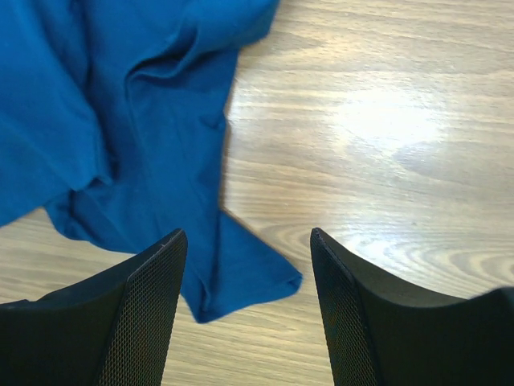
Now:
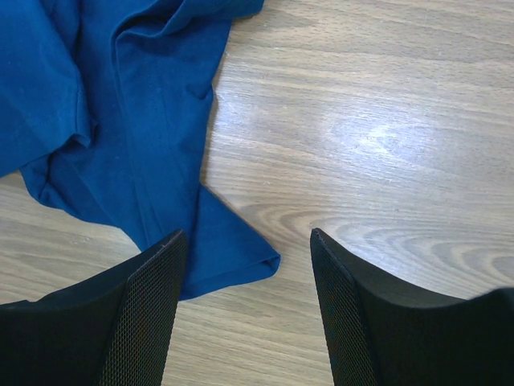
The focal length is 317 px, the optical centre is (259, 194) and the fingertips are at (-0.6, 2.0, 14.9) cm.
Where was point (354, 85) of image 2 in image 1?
[366, 103]
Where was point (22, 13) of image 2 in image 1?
[36, 60]
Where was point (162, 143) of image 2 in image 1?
[179, 173]
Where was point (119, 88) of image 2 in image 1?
[133, 125]
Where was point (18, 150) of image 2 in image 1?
[41, 188]
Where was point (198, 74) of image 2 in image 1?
[210, 104]
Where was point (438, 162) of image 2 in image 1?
[454, 175]
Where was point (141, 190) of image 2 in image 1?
[163, 221]
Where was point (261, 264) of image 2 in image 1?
[284, 283]
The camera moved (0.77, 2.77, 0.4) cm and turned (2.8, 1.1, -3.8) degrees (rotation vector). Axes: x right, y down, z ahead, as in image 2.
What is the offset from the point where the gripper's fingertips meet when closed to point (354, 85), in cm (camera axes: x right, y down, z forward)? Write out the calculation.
In image 1: (366, 103)
Lens distortion: small
Corrected for the turn = (366, 103) rotated by (-2.8, -1.1, 3.8) degrees = (363, 127)
Parallax in y = 127 − 85 = 42 px
Pixels from centre = 127 − 194 = -67 px
Depth = (focal length × move down − pixels from centre × move ahead) ÷ parallax = (317 × 2.77 − (-67) × 0.4) ÷ 42 = (878.09 − (-26.8)) ÷ 42 = 904.89 ÷ 42 = 21.5 cm
Right of the camera = (x − centre x) × depth ÷ focal length = (354 − 259) × 21.5 ÷ 317 = 6.4 cm
Down from the camera = (y − centre y) × depth ÷ focal length = (85 − 194) × 21.5 ÷ 317 = -7.4 cm
Offset = (right, down, depth) − fingertips = (6.4, -7.4, 21.5) − (-0.6, 2.0, 14.9) = (7.0, -9.4, 6.6) cm
Between the fingers? no
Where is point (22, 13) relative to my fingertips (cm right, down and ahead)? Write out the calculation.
In image 1: (36, 60)
Lens distortion: small
Corrected for the turn = (36, 60) rotated by (-2.8, -1.1, 3.8) degrees = (40, 62)
Parallax in y = 62 − 13 = 49 px
Pixels from centre = 62 − 194 = -132 px
Depth = (focal length × move down − pixels from centre × move ahead) ÷ parallax = (317 × 2.77 − (-132) × 0.4) ÷ 49 = (878.09 − (-52.8)) ÷ 49 = 930.89 ÷ 49 = 19.0 cm
Right of the camera ≈ -14.4 cm
Down from the camera ≈ -11.0 cm
Offset = (right, down, depth) − fingertips = (-14.4, -11.0, 19.0) − (-0.6, 2.0, 14.9) = (-13.8, -13.0, 4.1) cm
Between the fingers? no
